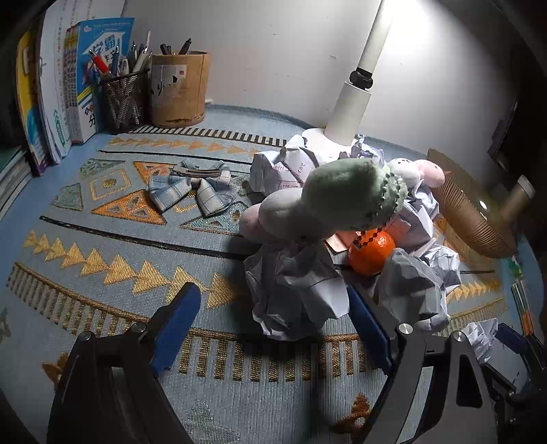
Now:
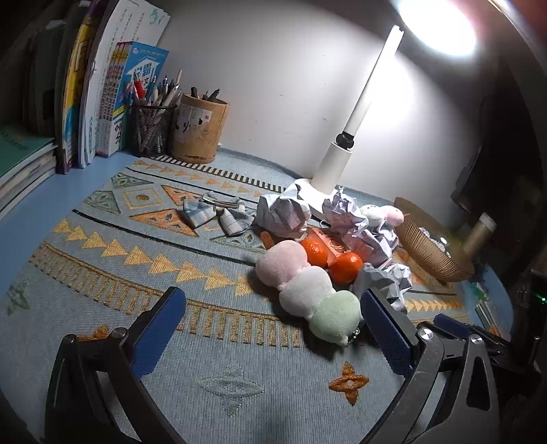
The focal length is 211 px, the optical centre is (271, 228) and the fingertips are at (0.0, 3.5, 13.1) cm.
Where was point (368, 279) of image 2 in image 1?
[397, 274]
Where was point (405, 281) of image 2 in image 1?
[452, 275]
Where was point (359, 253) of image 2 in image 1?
[390, 232]
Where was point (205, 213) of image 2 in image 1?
[175, 190]
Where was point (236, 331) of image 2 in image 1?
[204, 361]
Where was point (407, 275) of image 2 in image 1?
[456, 266]
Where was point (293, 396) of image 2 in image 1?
[279, 443]
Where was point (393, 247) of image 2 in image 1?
[432, 216]
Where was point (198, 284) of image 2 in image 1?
[158, 295]
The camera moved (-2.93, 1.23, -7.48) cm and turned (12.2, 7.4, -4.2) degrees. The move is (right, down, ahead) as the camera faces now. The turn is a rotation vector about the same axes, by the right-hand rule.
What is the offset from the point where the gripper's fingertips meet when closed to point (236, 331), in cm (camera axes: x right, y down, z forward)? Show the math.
Same point in image 1: (204, 361)
Lens distortion: too large to triangulate
Depth by eye ≈ 15.2 cm
Right of the camera ≈ -2.8 cm
Down from the camera ≈ 8.2 cm
From the fingertips = (right, down, depth) − fingertips = (-2.8, 8.2, 15.2) − (0.0, 3.5, 13.1) = (-2.8, 4.7, 2.1) cm
Between the fingers? no
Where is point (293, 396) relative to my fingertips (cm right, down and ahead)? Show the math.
Same point in image 1: (279, 443)
Lens distortion: too large to triangulate
Depth by eye ≈ 11.9 cm
Right of the camera ≈ 1.7 cm
Down from the camera ≈ 12.5 cm
From the fingertips = (right, down, depth) − fingertips = (1.7, 12.5, 11.9) − (0.0, 3.5, 13.1) = (1.7, 9.0, -1.2) cm
Between the fingers? no
